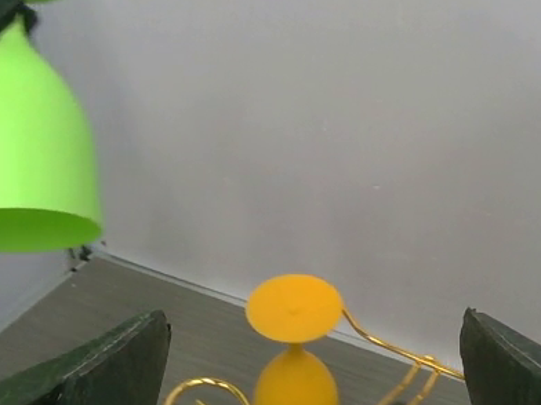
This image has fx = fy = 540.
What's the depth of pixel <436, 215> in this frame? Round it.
~24in.
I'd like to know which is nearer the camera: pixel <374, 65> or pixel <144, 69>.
Pixel <374, 65>.
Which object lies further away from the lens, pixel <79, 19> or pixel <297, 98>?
Pixel <79, 19>.
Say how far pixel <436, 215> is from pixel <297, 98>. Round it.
~8in.
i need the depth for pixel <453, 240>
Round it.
~24in.
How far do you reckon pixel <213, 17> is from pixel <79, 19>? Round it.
~8in.
